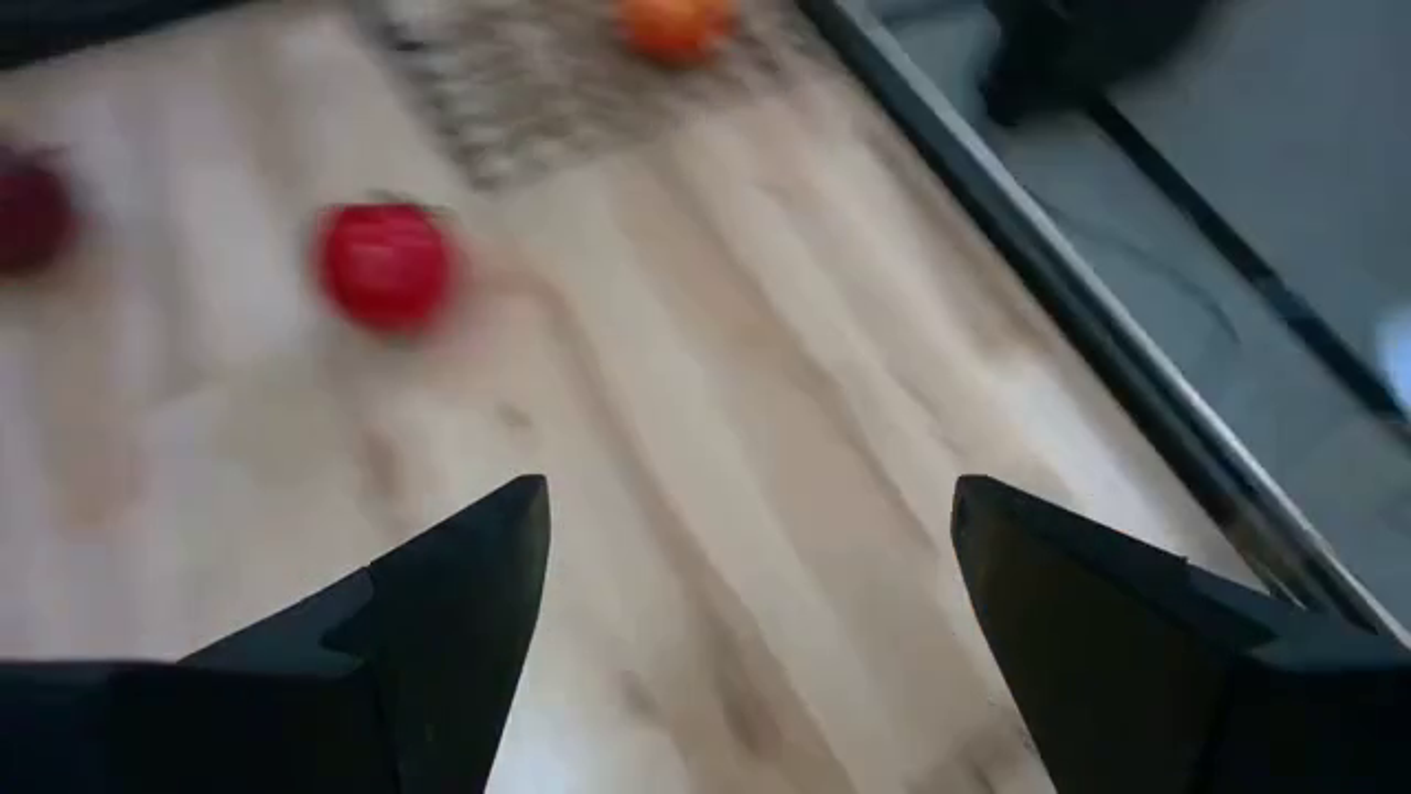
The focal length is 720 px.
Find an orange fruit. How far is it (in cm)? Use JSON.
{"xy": [684, 36], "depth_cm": 42.5}
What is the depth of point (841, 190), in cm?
42.2
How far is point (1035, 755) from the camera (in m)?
0.294
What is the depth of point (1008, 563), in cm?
9.2
